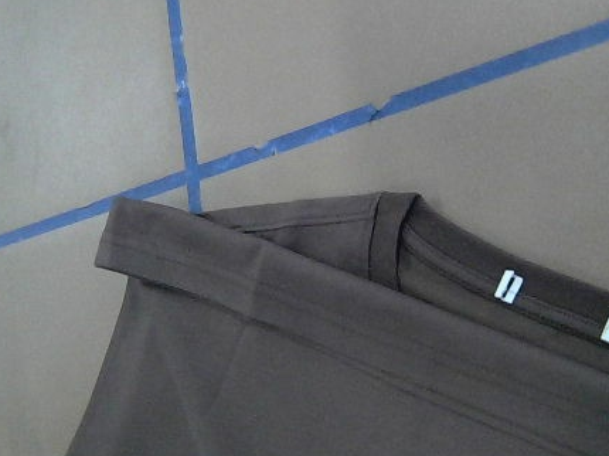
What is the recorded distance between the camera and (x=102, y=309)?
1.420ft

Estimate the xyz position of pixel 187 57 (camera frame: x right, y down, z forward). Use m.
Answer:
(-0.074, -0.109, 0.428)

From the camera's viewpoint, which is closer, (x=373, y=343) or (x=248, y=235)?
(x=373, y=343)

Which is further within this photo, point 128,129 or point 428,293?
point 128,129

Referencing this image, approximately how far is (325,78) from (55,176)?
22.1 centimetres

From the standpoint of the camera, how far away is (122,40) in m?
0.463

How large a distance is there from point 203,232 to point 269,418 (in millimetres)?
117

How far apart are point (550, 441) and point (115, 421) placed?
0.264 m

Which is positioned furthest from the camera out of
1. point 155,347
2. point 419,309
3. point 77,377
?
point 77,377

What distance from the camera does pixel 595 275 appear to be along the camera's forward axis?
284mm

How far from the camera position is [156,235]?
1.352 feet

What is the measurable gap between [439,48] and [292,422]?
0.690 ft

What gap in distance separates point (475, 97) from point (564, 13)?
5.4cm

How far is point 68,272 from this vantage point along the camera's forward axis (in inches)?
17.89

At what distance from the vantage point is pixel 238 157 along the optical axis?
0.394 meters

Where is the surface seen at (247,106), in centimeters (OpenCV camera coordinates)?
(-3.4, -7.2, 39.7)

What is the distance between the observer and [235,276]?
1.247 feet

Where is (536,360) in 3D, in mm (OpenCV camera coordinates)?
(104, 60, 289)

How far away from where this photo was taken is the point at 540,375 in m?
0.287

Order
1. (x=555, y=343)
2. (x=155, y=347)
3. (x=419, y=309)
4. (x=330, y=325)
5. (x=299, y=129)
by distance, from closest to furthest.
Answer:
(x=555, y=343) < (x=419, y=309) < (x=330, y=325) < (x=299, y=129) < (x=155, y=347)

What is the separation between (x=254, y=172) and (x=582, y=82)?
0.182 m

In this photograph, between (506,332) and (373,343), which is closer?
(506,332)

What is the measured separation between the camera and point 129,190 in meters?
0.436
